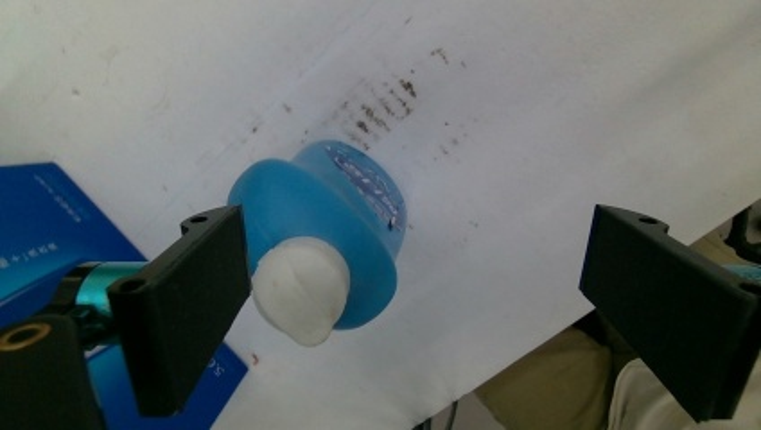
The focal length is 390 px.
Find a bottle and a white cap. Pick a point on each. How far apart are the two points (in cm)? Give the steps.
Bottle: at (320, 201), depth: about 15.5 cm
White cap: at (300, 280), depth: about 12.3 cm
Difference in the image plane: about 2.6 cm
Depth difference = 15.5 - 12.3 = 3.2 cm
Total distance = sqrt(difference in the image plane^2 + depth difference^2) = sqrt(2.6^2 + 3.2^2) = 4.1 cm
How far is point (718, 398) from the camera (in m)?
0.07
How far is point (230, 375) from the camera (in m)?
0.34
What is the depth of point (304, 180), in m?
0.16
